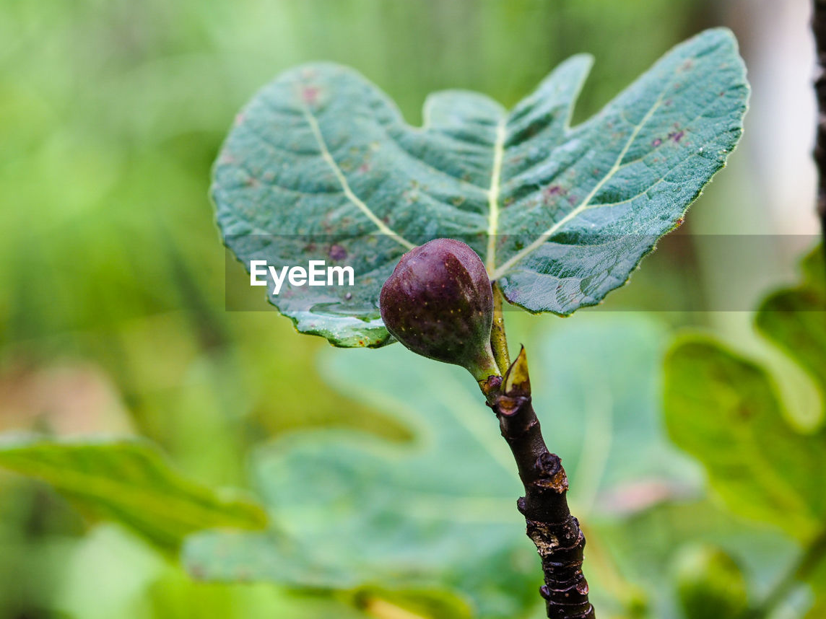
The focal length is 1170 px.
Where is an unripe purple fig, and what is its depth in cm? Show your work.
Location: (442, 306)
Edge pixels: (413, 249), (481, 380)
Apparent size = √((481 - 413)² + (380 - 249)²) = 148 px
Real size ≈ 4.1 cm
Distance from the camera = focal length × real size / apparent size = 1170 × 4.1 / 148 = 32.4 cm
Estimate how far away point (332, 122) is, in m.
0.436
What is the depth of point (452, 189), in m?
0.408
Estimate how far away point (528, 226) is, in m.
0.378
